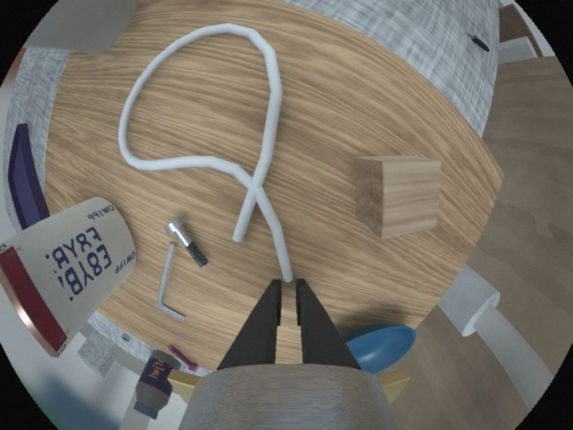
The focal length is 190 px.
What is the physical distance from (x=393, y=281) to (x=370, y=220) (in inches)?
3.21

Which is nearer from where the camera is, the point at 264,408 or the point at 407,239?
the point at 264,408

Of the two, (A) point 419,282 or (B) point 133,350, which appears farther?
(B) point 133,350

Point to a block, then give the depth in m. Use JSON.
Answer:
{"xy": [397, 193], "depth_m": 0.078}

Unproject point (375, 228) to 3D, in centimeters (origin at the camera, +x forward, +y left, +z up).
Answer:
(9.1, -4.5, -0.7)

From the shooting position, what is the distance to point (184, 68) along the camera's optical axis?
8.6cm

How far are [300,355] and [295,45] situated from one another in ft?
0.860

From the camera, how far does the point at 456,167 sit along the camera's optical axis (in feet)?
0.359

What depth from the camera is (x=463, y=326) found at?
167mm

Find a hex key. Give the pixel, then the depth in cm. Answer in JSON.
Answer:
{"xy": [166, 281], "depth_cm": 12.8}

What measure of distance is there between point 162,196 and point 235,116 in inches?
2.79

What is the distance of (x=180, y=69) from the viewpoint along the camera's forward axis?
8.5cm

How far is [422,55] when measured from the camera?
3.28 inches

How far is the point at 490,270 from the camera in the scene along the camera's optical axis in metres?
0.244

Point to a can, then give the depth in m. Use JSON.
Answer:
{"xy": [90, 263], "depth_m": 0.071}

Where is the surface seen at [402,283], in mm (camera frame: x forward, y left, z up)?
(141, -100, -59)

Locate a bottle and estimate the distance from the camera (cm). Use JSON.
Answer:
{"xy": [155, 383], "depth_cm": 12.8}

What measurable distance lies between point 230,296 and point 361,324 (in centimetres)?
12.2

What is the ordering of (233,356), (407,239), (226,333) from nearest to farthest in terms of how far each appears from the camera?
(233,356) → (407,239) → (226,333)

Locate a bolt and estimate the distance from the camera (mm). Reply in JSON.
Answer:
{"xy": [185, 240], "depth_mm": 110}

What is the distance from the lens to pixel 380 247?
128 millimetres

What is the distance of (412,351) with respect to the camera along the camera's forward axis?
12.82 inches

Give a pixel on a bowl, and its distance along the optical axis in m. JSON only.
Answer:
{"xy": [380, 345], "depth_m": 0.165}
